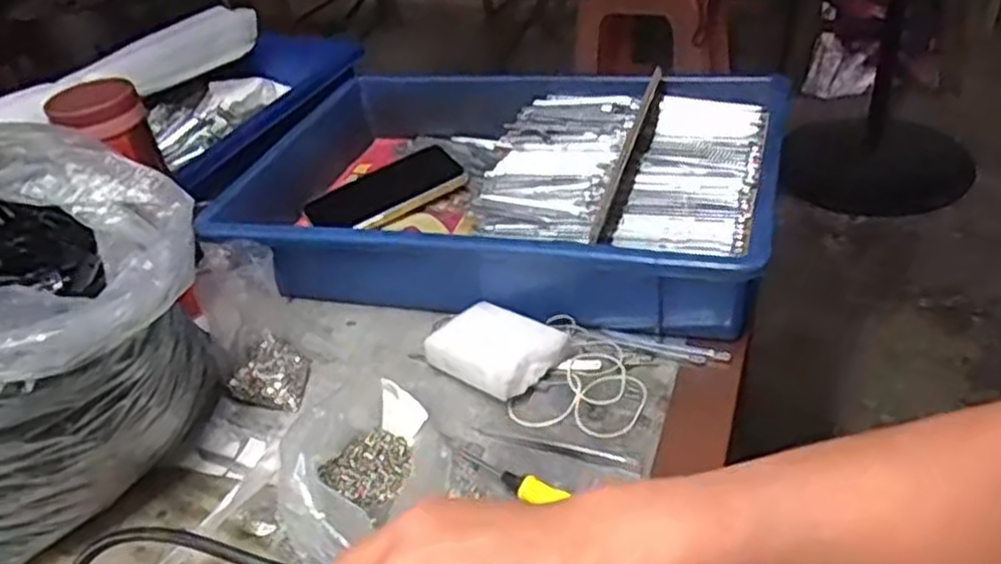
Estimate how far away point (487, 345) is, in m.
0.525
